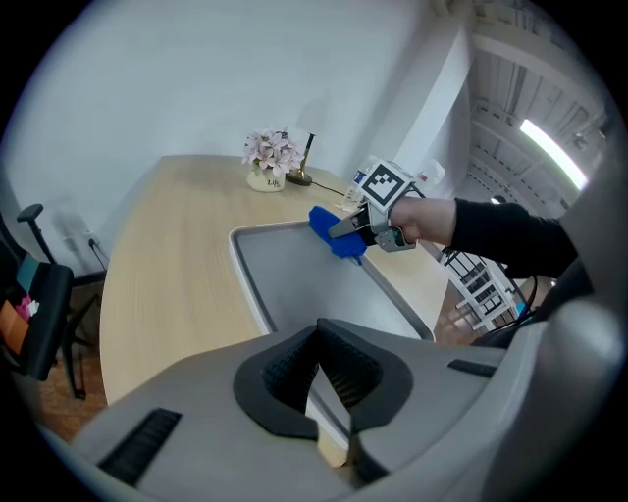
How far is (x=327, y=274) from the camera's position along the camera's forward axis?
28.1 cm

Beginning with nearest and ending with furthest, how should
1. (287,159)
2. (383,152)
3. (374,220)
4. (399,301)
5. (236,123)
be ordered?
(374,220), (399,301), (287,159), (236,123), (383,152)

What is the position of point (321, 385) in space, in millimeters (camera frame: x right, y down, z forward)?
(7, 171, 146)

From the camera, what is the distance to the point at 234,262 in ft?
0.734

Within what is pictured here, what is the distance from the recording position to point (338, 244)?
1.047 ft

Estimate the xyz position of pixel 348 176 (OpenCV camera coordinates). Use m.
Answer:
(0.288, -0.627, 1.182)

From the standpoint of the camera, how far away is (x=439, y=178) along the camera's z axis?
1243 mm

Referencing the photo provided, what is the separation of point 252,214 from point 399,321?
1.353ft

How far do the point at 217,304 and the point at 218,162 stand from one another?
2.043 feet

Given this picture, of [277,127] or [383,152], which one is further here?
[383,152]

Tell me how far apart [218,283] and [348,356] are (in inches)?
8.30

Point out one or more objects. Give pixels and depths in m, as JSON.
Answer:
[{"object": "tray", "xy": [294, 284], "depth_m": 0.237}, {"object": "cloth", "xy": [322, 222], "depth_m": 0.339}]

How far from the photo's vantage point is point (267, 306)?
193 mm

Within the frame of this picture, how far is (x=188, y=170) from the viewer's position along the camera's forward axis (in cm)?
39.1

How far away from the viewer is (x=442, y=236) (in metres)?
0.204

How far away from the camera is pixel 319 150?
868mm

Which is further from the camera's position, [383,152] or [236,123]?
[383,152]

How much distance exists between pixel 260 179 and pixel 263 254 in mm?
286
